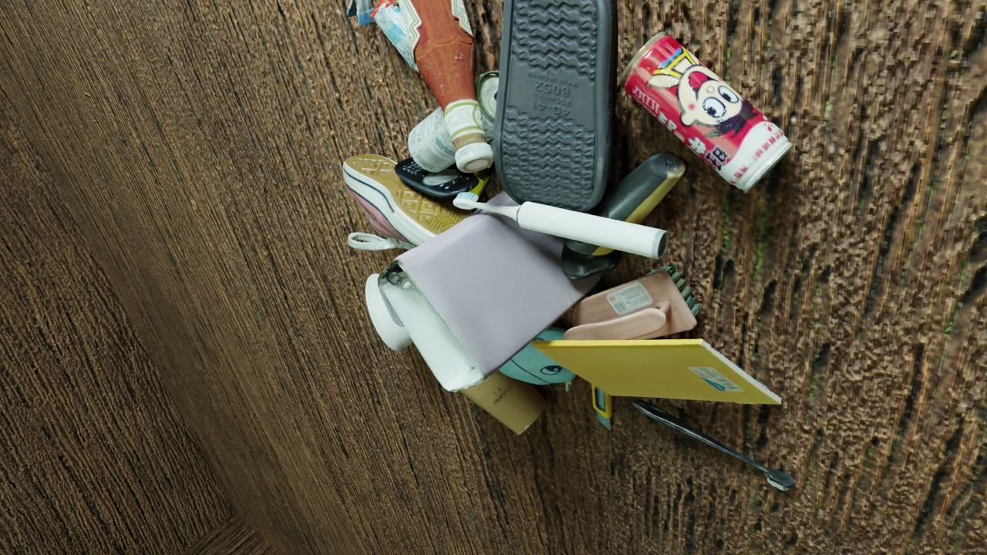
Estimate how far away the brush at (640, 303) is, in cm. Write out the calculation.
Edge pixels: (562, 338), (690, 288)
Actual size parallel to the image plane ≈ 13.7 cm
Size in pixels = √((690 − 562)² + (338 − 288)²) = 137 px
Focal length ≈ 710 px
Distance from the camera = focal length × actual size ÷ size in pixels = 710 × 13.7 ÷ 137 = 71.0 cm
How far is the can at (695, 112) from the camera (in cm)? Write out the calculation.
Edge pixels: (637, 52), (770, 168)
Actual size parallel to the image plane ≈ 13.7 cm
Size in pixels = √((770 − 637)² + (168 − 52)²) = 176 px
Distance from the camera = focal length × actual size ÷ size in pixels = 710 × 13.7 ÷ 176 = 55.3 cm
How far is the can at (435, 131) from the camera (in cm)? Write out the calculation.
Edge pixels: (410, 155), (499, 84)
Actual size parallel to the image plane ≈ 12.0 cm
Size in pixels = √((499 − 410)² + (155 − 84)²) = 114 px
Distance from the camera = focal length × actual size ÷ size in pixels = 710 × 12.0 ÷ 114 = 74.7 cm
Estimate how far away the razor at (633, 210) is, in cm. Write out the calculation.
Edge pixels: (676, 156), (569, 277)
Actual size parallel to the image plane ≈ 15.3 cm
Size in pixels = √((676 − 569)² + (277 − 156)²) = 162 px
Distance from the camera = focal length × actual size ÷ size in pixels = 710 × 15.3 ÷ 162 = 67.1 cm
